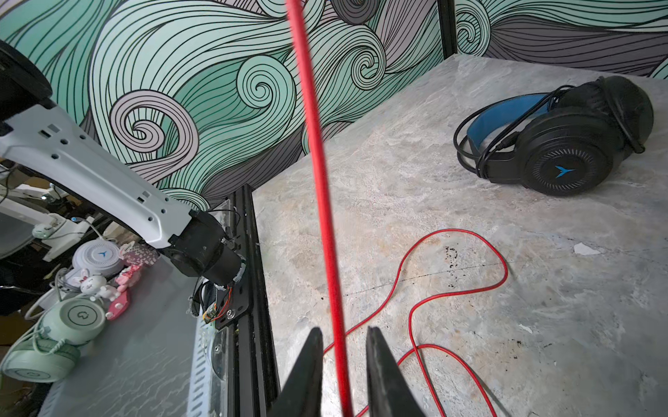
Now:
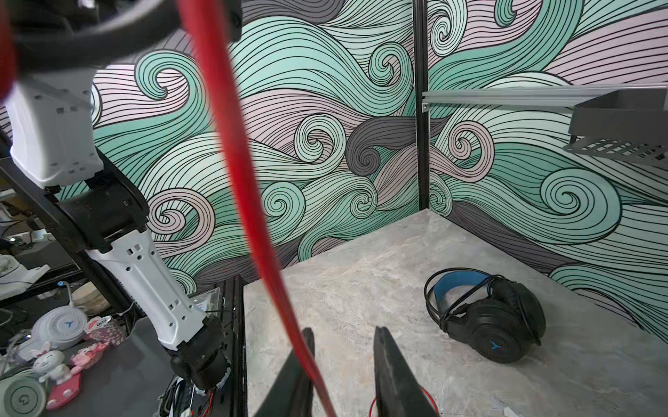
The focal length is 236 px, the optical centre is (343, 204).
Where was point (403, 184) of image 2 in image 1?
[418, 25]
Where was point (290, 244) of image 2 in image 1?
[291, 139]
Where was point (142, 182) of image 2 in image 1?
[90, 90]
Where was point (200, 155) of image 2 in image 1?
[140, 37]
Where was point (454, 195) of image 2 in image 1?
[494, 13]
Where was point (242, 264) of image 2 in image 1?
[246, 172]
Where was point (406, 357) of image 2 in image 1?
[435, 217]
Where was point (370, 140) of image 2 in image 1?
out of view
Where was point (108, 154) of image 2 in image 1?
[28, 59]
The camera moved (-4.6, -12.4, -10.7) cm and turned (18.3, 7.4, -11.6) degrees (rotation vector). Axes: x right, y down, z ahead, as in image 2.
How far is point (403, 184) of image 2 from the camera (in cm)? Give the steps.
Match in image 1: (418, 25)
Lens distortion: small, but non-square pixels can throw off triangulation
Estimated depth ~ 90.9 cm
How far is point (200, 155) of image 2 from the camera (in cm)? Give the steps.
Match in image 1: (140, 37)
Lens distortion: small, but non-square pixels can throw off triangulation
Estimated depth ~ 62.3 cm
